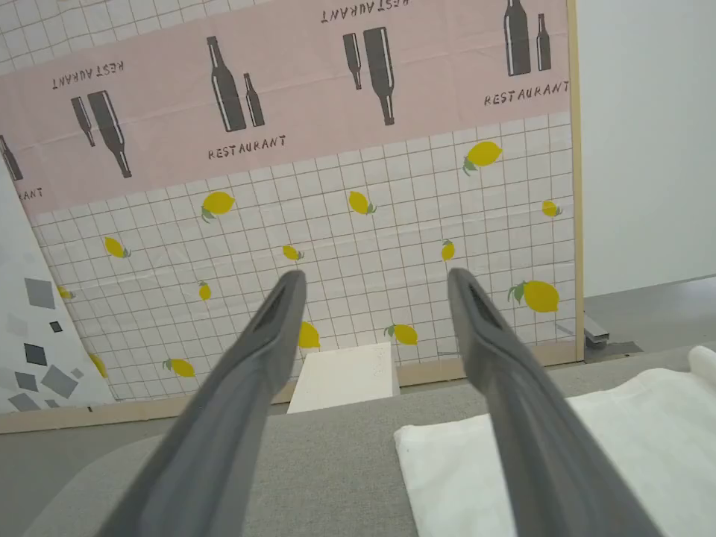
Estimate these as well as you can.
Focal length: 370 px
What is the range offset of the spot at pixel <101, 276> behind the spot at pixel <569, 481>?
Close to 85.6 centimetres.
What is the range offset of the spot at pixel <187, 343> behind the spot at pixel <221, 33>?
Close to 25.5 centimetres.
What is the range offset of the spot at pixel <130, 424> behind the spot at pixel <492, 474>?
Close to 77.9 centimetres.
Quick one: depth of the spot at pixel <170, 382>?
Its depth is about 102.4 centimetres.
How far from the spot at pixel <492, 474> is the spot at pixel <101, 276>?
99.1 centimetres
Estimate the true distance between the spot at pixel <187, 343> and the spot at pixel <569, 481>.
Just about 105.0 centimetres.
